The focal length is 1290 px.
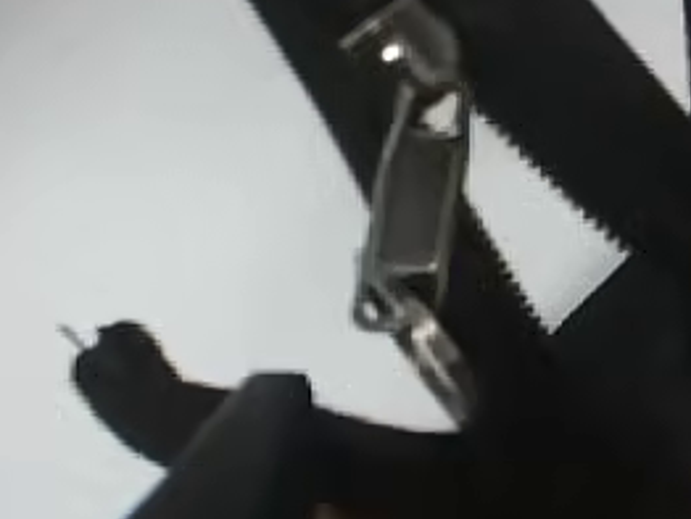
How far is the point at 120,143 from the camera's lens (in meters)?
0.401

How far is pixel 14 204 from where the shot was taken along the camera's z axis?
1.349ft

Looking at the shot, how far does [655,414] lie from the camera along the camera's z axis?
0.342 ft

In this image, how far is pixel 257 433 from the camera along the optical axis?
0.104m

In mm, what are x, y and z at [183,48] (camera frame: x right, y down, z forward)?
(-49, -65, 400)

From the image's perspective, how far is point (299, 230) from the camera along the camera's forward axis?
0.373m

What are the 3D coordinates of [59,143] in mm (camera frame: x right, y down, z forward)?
(-87, -36, 410)

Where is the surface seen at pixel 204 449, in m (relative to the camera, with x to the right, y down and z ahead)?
(-0.011, 0.014, 0.102)

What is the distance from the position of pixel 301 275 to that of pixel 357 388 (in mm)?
37

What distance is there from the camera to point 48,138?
0.412 m

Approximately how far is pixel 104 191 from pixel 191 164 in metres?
0.029

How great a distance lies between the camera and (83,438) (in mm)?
385

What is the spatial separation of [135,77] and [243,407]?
309mm

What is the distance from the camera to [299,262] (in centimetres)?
37.1

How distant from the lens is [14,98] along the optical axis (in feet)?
1.377
